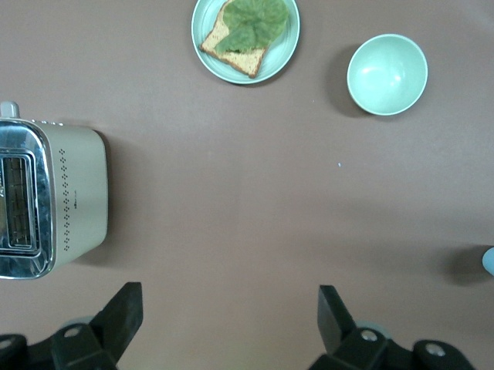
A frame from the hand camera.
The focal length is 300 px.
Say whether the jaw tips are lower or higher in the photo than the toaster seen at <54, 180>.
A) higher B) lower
B) lower
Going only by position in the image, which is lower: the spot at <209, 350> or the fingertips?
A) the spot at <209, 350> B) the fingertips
A) the spot at <209, 350>
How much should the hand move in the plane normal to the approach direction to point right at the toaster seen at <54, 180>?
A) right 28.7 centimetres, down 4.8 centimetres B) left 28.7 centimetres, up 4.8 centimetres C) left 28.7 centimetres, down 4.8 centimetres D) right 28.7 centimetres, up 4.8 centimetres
B) left 28.7 centimetres, up 4.8 centimetres
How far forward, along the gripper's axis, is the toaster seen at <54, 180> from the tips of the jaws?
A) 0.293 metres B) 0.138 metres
A) 0.293 metres
